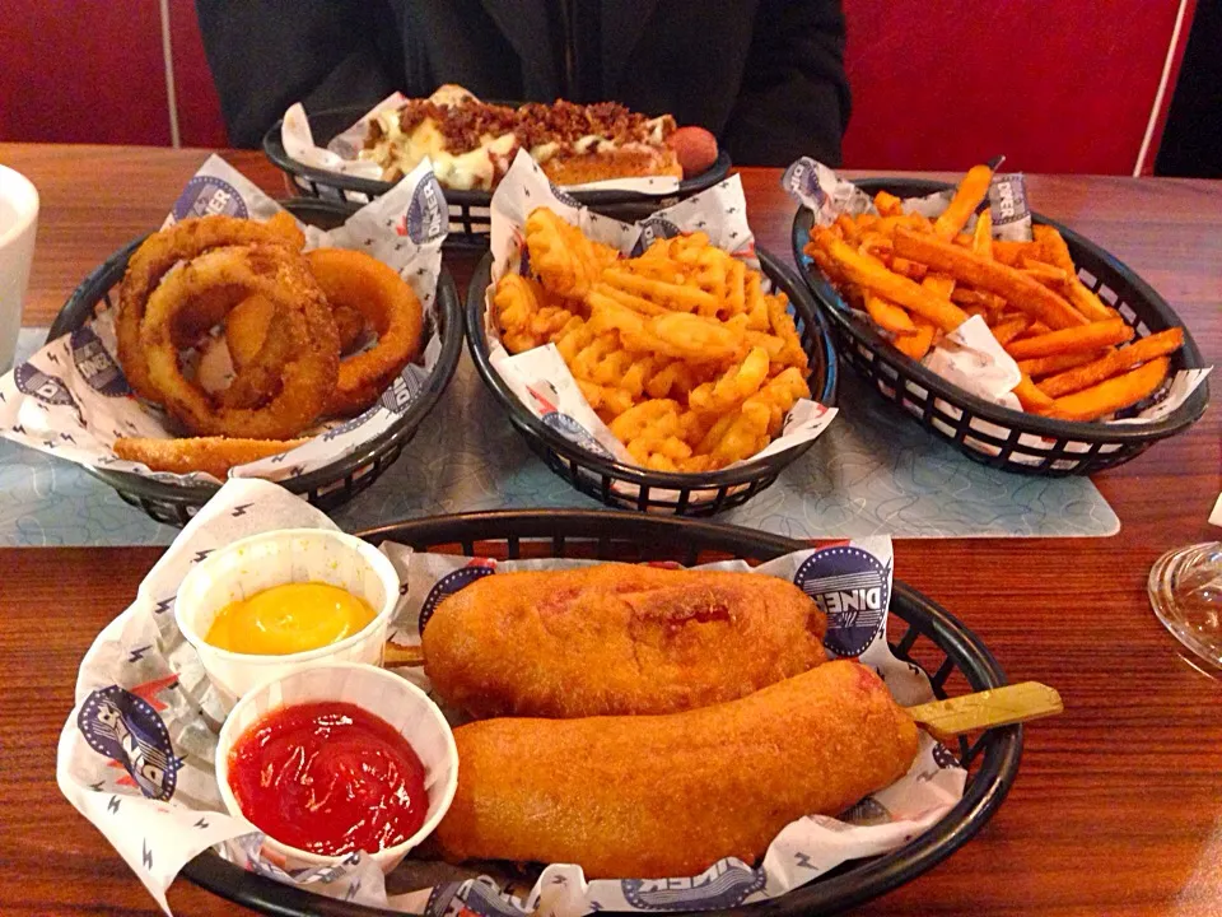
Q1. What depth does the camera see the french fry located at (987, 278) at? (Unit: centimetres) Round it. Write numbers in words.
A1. Sixty-two centimetres

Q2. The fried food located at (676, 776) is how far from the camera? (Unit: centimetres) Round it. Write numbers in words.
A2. Forty-two centimetres

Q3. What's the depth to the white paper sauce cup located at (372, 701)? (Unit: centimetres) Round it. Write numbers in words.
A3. Forty-three centimetres

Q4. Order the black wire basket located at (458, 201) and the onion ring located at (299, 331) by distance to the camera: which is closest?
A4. The onion ring

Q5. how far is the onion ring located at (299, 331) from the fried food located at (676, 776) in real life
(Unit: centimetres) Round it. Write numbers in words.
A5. Twenty-five centimetres

